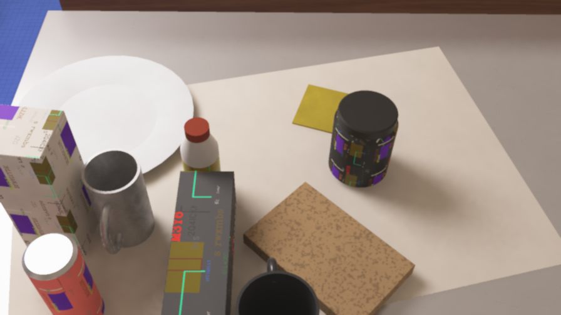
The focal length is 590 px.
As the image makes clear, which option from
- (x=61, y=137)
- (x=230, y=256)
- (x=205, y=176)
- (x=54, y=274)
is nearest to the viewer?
(x=54, y=274)

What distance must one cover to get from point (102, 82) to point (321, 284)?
18.79 inches

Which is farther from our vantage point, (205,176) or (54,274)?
(205,176)

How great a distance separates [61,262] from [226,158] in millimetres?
310

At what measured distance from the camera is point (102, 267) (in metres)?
0.715

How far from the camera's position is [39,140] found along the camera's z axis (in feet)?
1.941

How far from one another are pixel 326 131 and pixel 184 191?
254mm

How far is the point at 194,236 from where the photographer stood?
663 millimetres

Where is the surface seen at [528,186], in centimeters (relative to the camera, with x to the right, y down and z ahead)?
(34.0, 4.0, 80.7)

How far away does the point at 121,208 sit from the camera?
66.9 cm

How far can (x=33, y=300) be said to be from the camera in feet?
2.248

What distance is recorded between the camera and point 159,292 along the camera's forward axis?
695mm

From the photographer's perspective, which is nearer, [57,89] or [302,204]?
[302,204]

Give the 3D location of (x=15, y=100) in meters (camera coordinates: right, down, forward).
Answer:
(-0.402, -0.087, 0.892)

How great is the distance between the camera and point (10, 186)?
2.035ft

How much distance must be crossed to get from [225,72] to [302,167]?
0.227 m

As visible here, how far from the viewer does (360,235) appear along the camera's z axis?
2.377 ft

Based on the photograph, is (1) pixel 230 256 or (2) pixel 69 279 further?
(1) pixel 230 256

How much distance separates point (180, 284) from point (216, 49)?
18.52 inches

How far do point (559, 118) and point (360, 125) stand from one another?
0.367m

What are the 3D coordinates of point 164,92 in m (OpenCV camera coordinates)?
(-0.176, -0.099, 0.894)

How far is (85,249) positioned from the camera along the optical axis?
0.720m

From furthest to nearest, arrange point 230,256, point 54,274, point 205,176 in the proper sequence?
point 205,176, point 230,256, point 54,274
